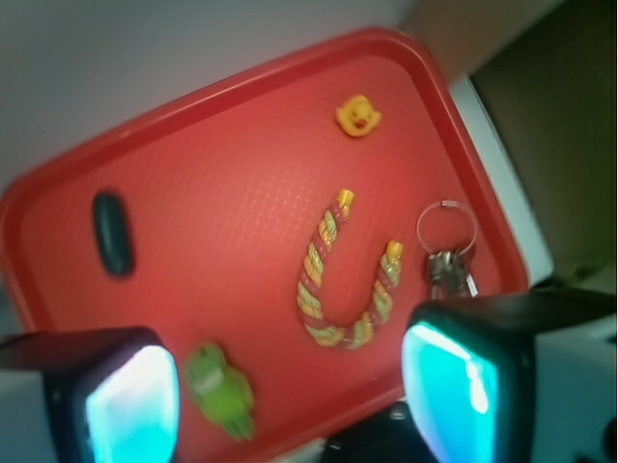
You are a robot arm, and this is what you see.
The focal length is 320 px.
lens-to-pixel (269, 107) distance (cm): 27.7
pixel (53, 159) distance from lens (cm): 25.2
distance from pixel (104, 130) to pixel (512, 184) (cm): 37.2
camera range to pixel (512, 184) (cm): 29.1
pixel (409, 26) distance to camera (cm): 26.8
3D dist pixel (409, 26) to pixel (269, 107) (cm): 14.3
